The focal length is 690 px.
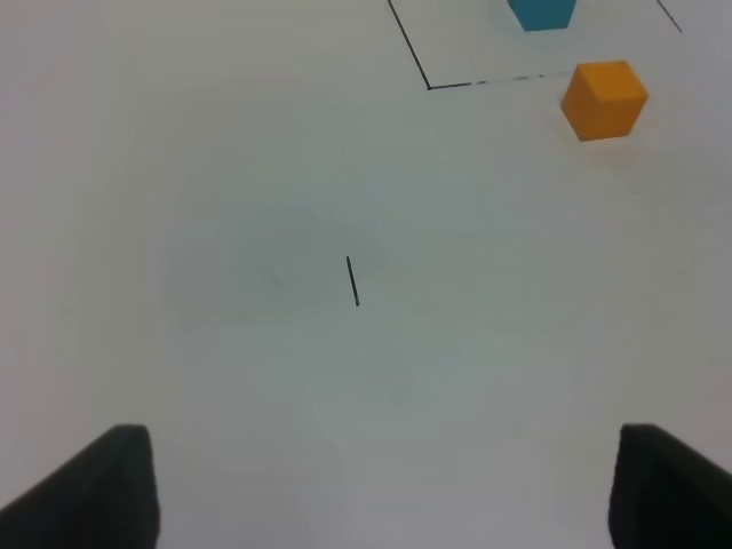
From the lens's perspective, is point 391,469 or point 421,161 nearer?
point 391,469

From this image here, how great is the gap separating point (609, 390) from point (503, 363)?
0.061 meters

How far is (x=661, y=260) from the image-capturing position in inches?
18.11

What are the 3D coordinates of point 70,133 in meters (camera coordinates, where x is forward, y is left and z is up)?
(0.492, 0.206, 0.096)

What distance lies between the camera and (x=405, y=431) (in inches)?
14.95

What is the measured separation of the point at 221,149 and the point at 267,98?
6.1cm

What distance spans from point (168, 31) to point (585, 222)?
357 mm

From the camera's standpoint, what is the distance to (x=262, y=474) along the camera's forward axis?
362 millimetres

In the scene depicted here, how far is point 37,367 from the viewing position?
15.27 inches

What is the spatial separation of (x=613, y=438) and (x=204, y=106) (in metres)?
0.357

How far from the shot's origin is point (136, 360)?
394 millimetres

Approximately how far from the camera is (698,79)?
57.0 cm

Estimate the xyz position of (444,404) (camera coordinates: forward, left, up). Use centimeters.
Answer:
(39.1, -4.5, -7.5)

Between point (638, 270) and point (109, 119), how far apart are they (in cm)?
37.9

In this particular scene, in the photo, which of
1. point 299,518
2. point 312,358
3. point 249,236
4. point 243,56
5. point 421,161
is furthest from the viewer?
point 243,56

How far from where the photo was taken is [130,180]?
471 millimetres

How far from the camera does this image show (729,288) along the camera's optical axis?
450 millimetres

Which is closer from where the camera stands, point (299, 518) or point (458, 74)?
point (299, 518)

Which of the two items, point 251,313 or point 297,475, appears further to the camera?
point 251,313

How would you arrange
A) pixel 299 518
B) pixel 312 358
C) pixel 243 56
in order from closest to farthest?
pixel 299 518 → pixel 312 358 → pixel 243 56

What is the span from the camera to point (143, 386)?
0.386 metres

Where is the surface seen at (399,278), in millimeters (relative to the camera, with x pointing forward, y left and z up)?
(438, -22, -5)

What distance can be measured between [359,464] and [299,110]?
0.898ft
